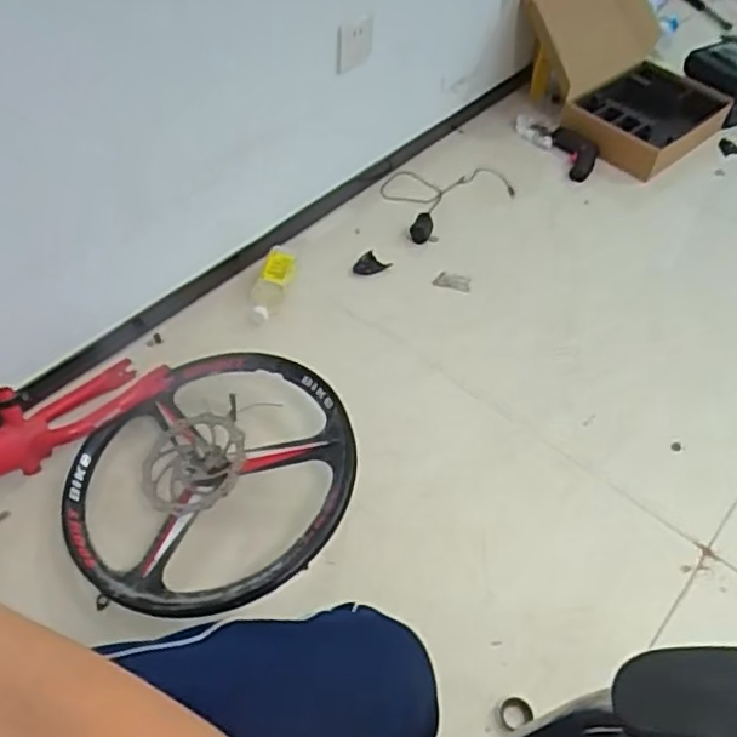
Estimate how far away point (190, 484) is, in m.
0.985
